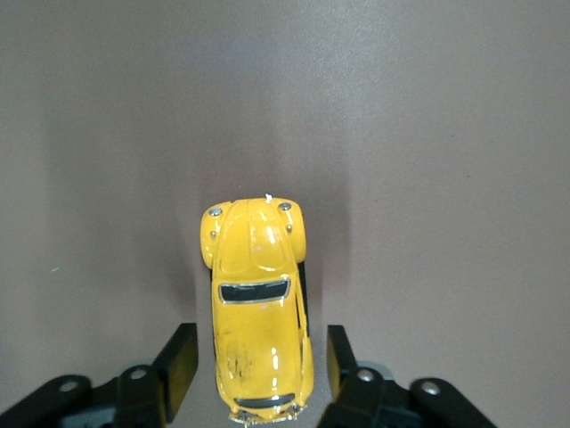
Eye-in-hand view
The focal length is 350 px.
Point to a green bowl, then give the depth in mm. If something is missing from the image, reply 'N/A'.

N/A

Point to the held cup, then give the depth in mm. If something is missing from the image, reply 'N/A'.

N/A

